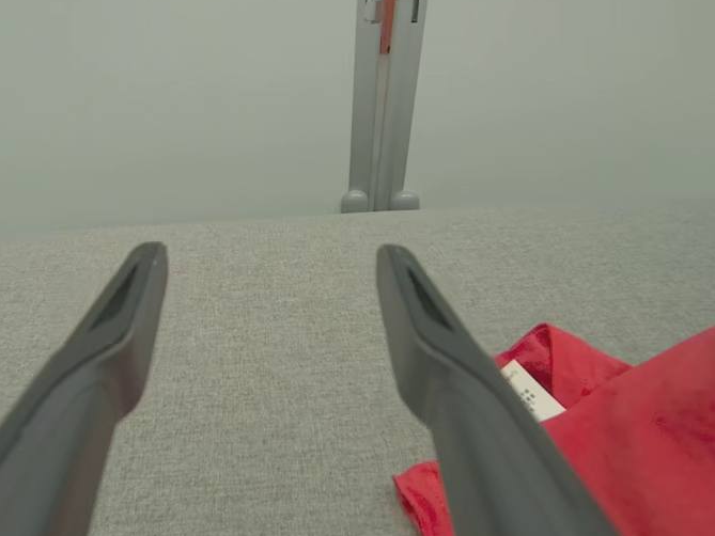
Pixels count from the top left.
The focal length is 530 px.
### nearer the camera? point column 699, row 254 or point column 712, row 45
point column 699, row 254

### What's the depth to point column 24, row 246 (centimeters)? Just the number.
36.2

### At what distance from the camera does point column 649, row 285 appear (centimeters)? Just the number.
35.5

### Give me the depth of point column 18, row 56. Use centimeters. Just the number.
53.7

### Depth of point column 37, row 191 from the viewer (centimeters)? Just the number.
63.1

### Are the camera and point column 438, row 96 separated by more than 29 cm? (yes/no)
yes

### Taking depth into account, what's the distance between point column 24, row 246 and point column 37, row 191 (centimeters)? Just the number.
33.1

